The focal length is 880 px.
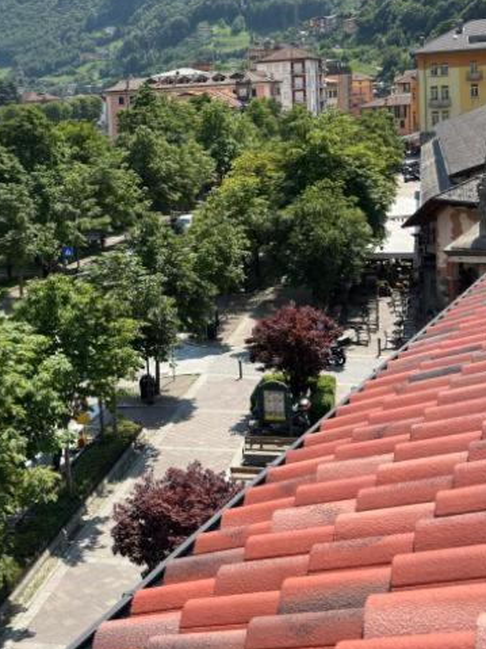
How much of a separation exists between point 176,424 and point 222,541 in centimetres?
2260

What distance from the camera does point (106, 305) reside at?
22.5 metres

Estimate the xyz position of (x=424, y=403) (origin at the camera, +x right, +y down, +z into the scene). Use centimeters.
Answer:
(141, 58, 730)

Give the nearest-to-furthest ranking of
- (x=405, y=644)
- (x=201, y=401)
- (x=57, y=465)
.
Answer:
(x=405, y=644)
(x=57, y=465)
(x=201, y=401)

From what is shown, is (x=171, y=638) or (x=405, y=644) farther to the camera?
(x=171, y=638)

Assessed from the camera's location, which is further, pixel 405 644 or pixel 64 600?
pixel 64 600

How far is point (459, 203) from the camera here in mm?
27522

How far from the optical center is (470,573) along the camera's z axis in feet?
13.2

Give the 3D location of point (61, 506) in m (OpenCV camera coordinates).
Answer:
(-4.41, 4.31, 21.76)

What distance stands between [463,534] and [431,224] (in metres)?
28.6

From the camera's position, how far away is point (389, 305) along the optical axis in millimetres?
41945

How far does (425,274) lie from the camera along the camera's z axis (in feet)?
116

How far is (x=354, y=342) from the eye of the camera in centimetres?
3608

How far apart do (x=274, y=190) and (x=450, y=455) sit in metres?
40.6

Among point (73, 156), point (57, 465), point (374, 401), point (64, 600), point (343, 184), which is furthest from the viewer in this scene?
point (73, 156)

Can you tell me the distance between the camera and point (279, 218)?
39307mm

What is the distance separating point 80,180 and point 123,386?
85.1 ft

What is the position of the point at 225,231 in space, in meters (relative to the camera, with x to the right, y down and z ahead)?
(-0.71, -3.78, 35.35)

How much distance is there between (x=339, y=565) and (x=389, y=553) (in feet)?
0.88

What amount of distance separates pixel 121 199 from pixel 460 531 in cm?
5370

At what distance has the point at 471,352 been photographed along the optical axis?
333 inches

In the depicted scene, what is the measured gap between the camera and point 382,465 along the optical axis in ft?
19.6

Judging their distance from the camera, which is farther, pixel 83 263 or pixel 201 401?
pixel 83 263
